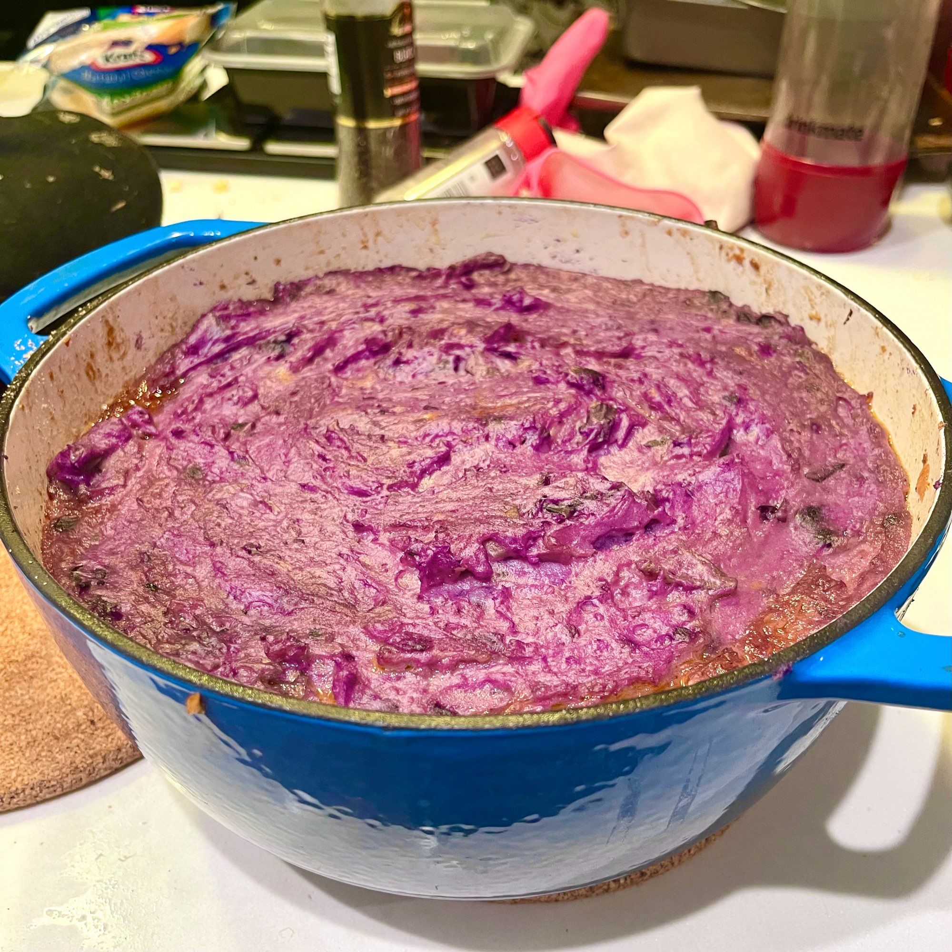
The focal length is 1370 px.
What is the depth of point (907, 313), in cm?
88.2
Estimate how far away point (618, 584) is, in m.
0.605
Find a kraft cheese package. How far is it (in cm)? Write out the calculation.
Location: (123, 58)
Edges: (22, 60), (229, 16)
Size in pixels = sqrt((229 - 22)^2 + (60 - 16)^2) = 212 px
True size ≈ 16.0 cm
Depth = focal length * true size / size in pixels = 1370 * 16.0 / 212 = 103.4 cm
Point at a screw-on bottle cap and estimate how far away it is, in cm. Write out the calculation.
Location: (527, 131)
Edges: (506, 112), (550, 147)
Size in pixels = sqrt((550 - 506)^2 + (147 - 112)^2) = 56 px
True size ≈ 3.8 cm
Depth = focal length * true size / size in pixels = 1370 * 3.8 / 56 = 93.0 cm
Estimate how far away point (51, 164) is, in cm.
81.7
